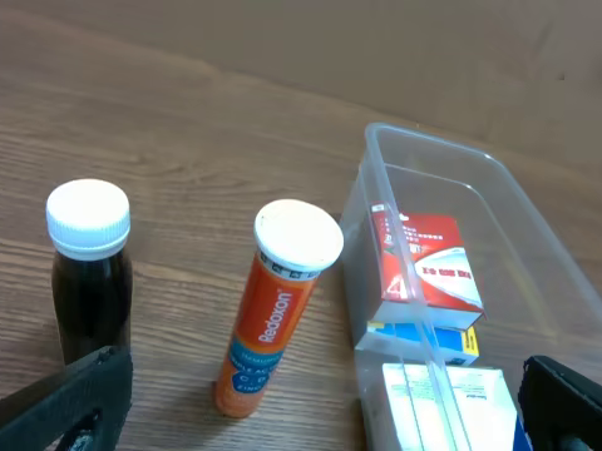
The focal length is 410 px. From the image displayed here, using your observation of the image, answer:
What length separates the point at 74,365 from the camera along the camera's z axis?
0.082m

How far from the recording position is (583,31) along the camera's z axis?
54.4 cm

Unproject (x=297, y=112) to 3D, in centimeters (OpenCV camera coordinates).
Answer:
(-0.3, -14.7, 52.9)

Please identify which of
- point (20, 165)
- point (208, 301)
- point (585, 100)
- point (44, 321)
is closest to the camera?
point (44, 321)

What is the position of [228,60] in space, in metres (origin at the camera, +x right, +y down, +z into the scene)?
(-0.099, -0.229, 0.571)

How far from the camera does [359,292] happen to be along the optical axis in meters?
0.292

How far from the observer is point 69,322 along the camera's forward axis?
184 millimetres

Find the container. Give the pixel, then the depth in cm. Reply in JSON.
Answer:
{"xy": [549, 268], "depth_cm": 27.0}

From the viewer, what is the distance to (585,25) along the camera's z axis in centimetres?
53.8

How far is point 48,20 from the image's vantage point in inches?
20.42

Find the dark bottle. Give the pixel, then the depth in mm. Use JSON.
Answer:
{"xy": [89, 282], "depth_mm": 171}

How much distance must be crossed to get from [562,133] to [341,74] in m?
0.383

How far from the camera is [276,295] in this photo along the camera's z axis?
15.4cm

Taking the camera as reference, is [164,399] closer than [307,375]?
Yes

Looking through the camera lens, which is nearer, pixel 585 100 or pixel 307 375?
pixel 307 375

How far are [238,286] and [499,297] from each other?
215 mm

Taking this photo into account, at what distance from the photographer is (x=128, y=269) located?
0.188m

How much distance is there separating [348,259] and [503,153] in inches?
17.41

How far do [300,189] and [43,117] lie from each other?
0.241 meters

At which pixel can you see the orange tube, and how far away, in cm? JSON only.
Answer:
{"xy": [275, 315], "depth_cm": 16.2}
